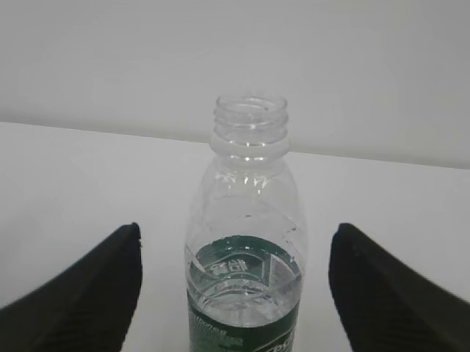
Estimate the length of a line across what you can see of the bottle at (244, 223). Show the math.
Physical size ≈ 11.0 cm
Endpoints: (188, 223), (305, 223)
Size in pixels = 305 − 188 = 117 px
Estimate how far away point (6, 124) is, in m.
0.508
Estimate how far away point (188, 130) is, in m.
0.489
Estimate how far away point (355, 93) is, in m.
0.424
